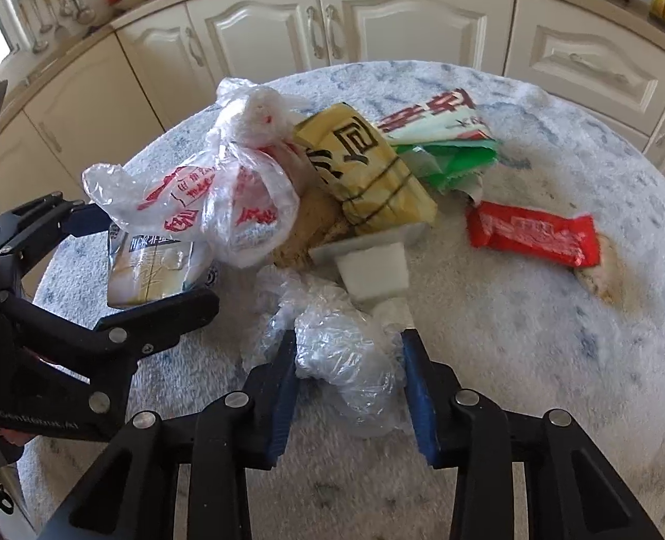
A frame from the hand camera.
Relative to the camera, the spot at column 134, row 250 sits at a depth of 13.2cm.
From the spot at column 141, row 257 to the spot at column 169, row 359 it is 5.0cm.
Comparing how far the spot at column 302, row 39 and the spot at column 141, row 257 are from the camera, the nearer is the spot at column 141, row 257.
The distance from the spot at column 302, row 39 to the spot at column 134, row 250 is 70.2cm.
Comparing the spot at column 477, row 230 with the spot at column 160, row 345, the nearer to the camera is the spot at column 160, row 345.
